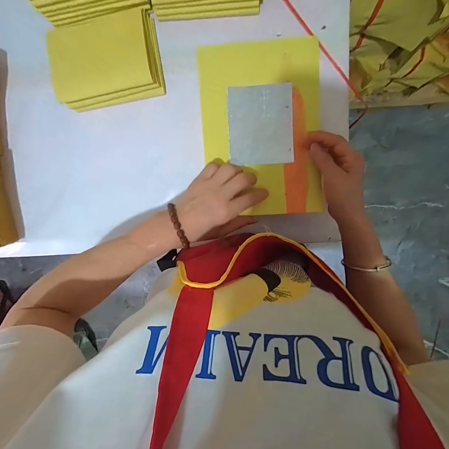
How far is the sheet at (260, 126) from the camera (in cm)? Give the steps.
Edges: (260, 40), (260, 215)
Actual size ≈ 23.8 cm
Size in pixels = 215 − 40 = 175 px
Focal length ≈ 240 px
Depth = focal length × actual size ÷ size in pixels = 240 × 23.8 ÷ 175 = 32.6 cm
